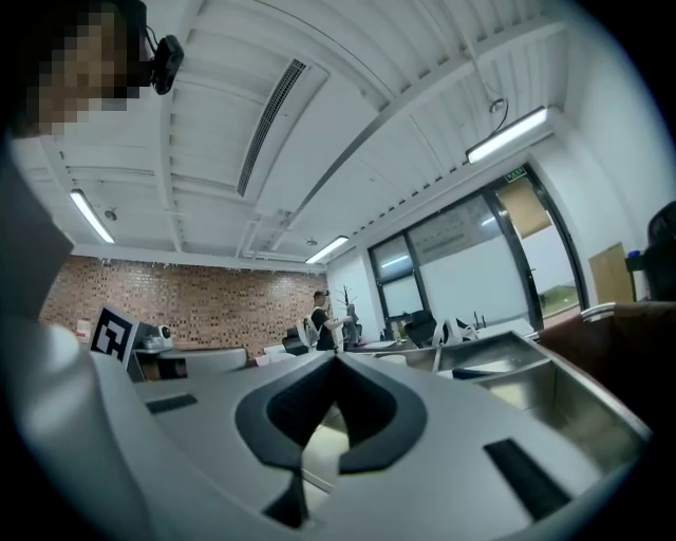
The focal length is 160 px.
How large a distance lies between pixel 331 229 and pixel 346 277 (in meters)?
1.26

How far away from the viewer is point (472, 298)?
7.062 feet

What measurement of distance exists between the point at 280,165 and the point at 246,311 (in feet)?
9.54

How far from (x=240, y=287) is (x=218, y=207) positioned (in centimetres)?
176.4

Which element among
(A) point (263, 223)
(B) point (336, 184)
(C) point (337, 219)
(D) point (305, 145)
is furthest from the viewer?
(C) point (337, 219)

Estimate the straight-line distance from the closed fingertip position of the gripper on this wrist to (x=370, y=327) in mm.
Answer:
3490

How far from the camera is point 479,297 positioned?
2.07m

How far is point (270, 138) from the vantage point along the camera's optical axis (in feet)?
3.60

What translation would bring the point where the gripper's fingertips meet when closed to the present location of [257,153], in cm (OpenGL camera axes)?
(-69.9, 109.8, -106.0)

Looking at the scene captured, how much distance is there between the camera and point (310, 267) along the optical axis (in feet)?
13.98

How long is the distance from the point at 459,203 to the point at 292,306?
4.17 metres

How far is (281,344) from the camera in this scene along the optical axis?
10.765 ft

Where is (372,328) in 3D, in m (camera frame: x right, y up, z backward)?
(0.779, -1.242, -3.269)

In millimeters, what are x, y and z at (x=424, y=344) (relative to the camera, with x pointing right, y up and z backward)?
(956, -813, -1518)

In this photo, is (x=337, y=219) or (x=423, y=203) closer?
(x=423, y=203)

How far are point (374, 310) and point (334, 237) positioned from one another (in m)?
1.87

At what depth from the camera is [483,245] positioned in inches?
81.36

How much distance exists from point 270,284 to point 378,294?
2.51 metres

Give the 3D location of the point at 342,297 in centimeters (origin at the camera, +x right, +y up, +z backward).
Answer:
(17.3, -69.2, -399.7)

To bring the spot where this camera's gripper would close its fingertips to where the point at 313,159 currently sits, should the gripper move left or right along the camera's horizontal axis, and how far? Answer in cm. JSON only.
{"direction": "left", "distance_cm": 20.4}

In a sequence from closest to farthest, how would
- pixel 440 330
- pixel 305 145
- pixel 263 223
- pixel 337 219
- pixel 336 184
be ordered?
pixel 305 145 < pixel 440 330 < pixel 336 184 < pixel 263 223 < pixel 337 219

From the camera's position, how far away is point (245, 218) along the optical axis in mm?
2427

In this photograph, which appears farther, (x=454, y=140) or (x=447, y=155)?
(x=447, y=155)

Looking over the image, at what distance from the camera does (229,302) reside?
114.63 inches

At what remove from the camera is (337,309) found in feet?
13.40

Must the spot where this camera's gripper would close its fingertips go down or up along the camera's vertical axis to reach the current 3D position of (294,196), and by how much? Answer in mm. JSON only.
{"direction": "up", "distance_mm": 910}

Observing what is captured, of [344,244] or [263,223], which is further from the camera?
[344,244]
